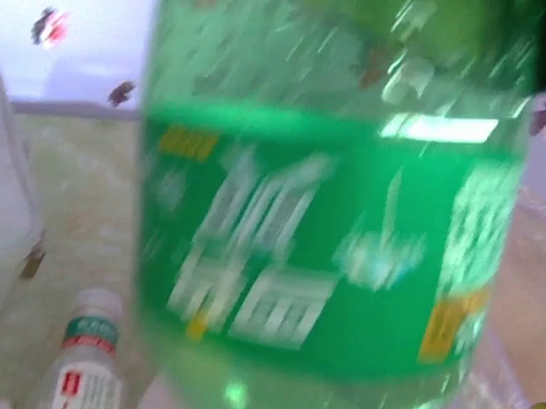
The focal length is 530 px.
> How far off is the point at [70, 406] from the point at [118, 396]? Give it in centimeters.
3.6 cm
> The point at [70, 406] — depth? Give it in centimeters.
32.3 cm
> Identify the one closer to the camera: the point at [538, 133] or the point at [169, 235].
the point at [169, 235]
> The point at [118, 396]: less than 20 cm from camera? (yes/no)
no
> What distance separates the point at [169, 235] from the point at [215, 256]? Give it in centimeters.
0.9 cm
> How long would a straight line from the point at [538, 133] to the point at [393, 188] be? Give it in centimeters.
72.7 cm
> distance from camera to the point at [215, 256]? Give it in centimeters.
7.1 cm
